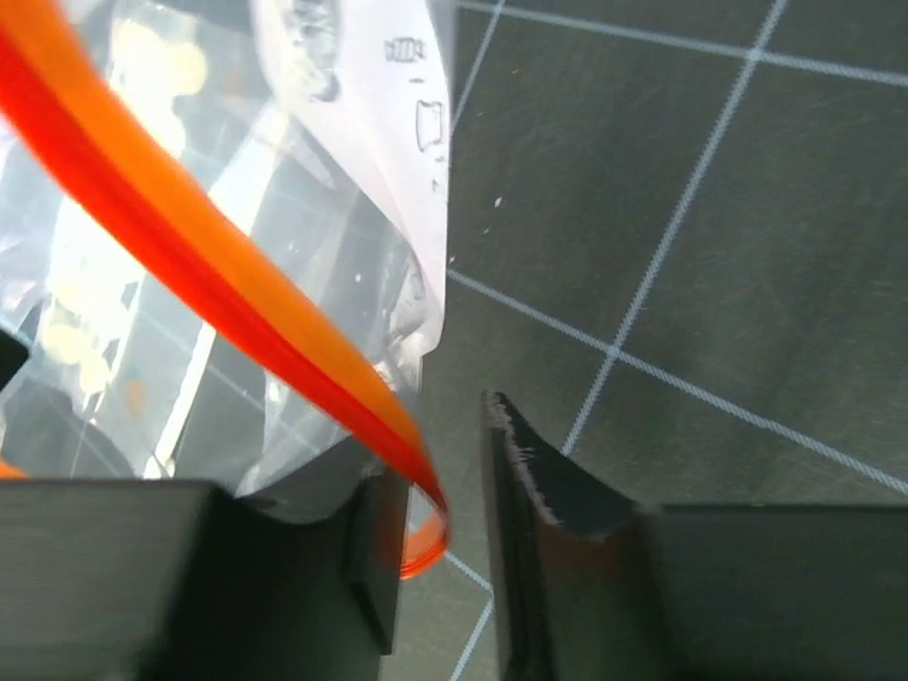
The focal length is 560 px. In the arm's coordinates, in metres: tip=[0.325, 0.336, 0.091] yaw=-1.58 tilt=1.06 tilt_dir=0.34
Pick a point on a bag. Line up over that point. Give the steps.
Bag: pixel (250, 205)
Going straight down, the gripper lands at: (550, 401)
Error right in the picture ≈ -0.162 m
Error up in the picture ≈ 0.102 m
Picture right, in the arm's axes = (cos(yaw), sin(yaw)) = (cos(-1.58), sin(-1.58)) = (-0.009, -1.000)
Picture up, in the arm's axes = (-sin(yaw), cos(yaw)) = (1.000, -0.009)
Move = error right · picture right + error up · picture up = -0.162 · (-0.009, -1.000) + 0.102 · (1.000, -0.009) = (0.103, 0.161) m
New position = tip + move = (0.325, 0.336) + (0.103, 0.161) = (0.428, 0.497) m
Length of the move = √(0.103² + 0.161²) = 0.191 m
Lined up before the move (within 0.02 m)? 0.191 ≥ 0.02, so no
